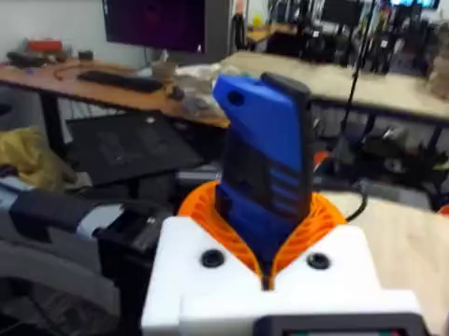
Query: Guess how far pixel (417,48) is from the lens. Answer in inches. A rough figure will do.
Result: Pixel (417,48) sits about 189 inches away.
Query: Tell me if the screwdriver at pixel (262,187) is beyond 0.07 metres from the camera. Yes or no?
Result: yes
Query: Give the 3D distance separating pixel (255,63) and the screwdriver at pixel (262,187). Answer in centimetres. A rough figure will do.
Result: It's about 231 centimetres.
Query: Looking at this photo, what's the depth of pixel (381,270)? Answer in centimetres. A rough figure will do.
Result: About 64 centimetres.
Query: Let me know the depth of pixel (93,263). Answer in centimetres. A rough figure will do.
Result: That's 38 centimetres.
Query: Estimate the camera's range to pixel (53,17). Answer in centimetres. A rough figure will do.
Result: Looks like 197 centimetres.
